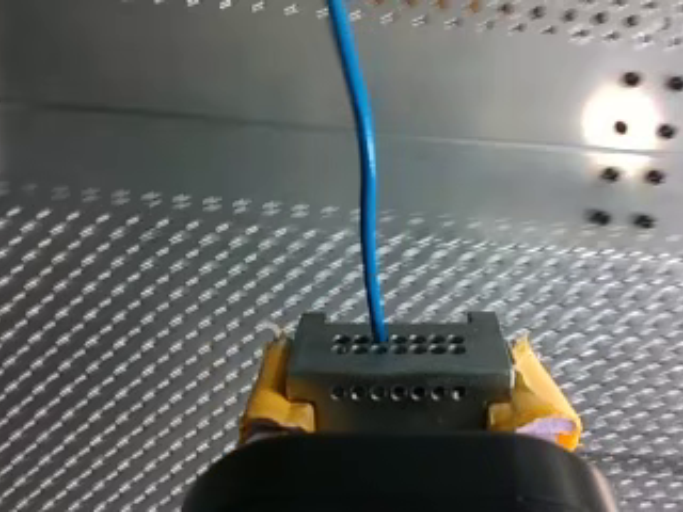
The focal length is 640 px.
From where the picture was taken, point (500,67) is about 0.409 metres away.
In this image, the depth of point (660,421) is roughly 0.474 metres.
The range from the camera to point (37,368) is 0.485 metres.
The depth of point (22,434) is 0.502 metres.
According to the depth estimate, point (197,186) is 0.441 metres from the camera.
